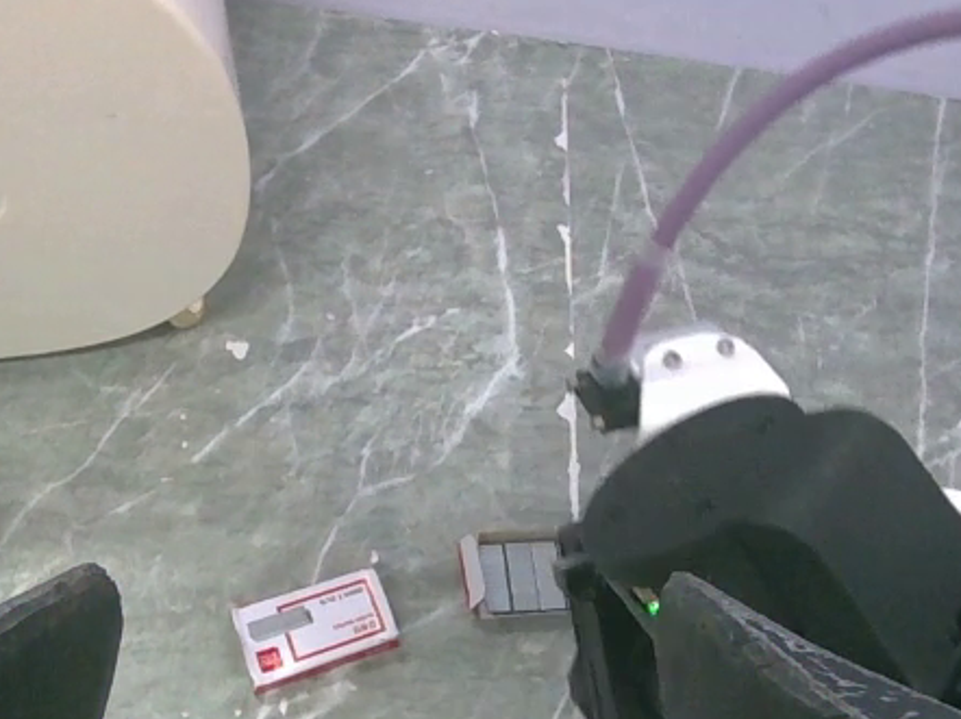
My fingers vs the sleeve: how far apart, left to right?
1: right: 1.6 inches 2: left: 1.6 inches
2: left: 1.6 inches

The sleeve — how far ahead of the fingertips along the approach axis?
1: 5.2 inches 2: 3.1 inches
1: 5.2 inches

